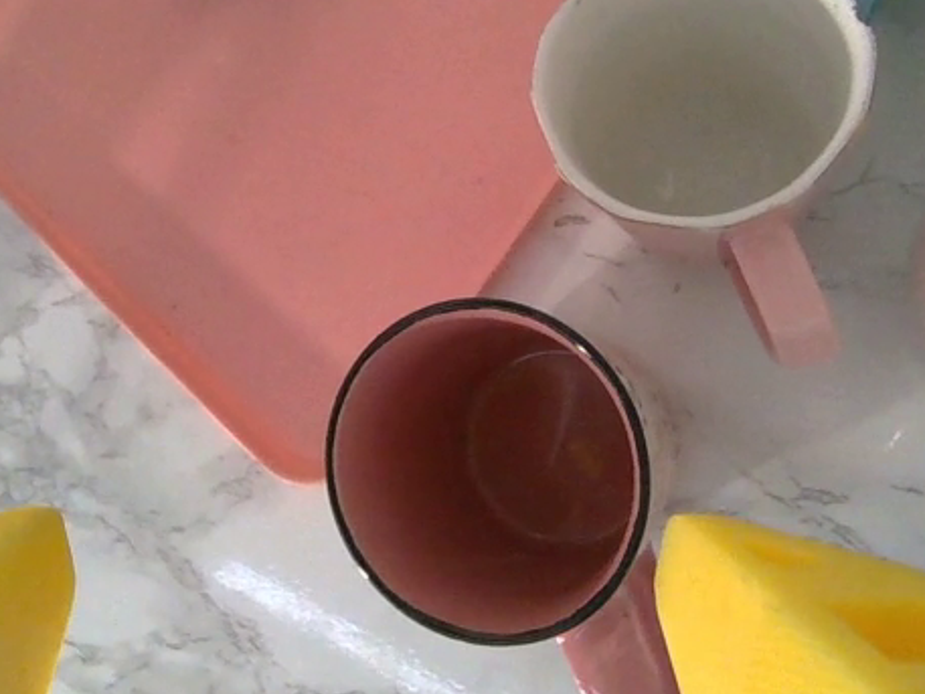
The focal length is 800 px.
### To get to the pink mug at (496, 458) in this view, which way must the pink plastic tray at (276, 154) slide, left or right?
Right.

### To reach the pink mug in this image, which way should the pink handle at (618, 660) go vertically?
Up.

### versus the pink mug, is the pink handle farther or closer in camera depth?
Closer.

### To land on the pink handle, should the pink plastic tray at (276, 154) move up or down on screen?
Down.

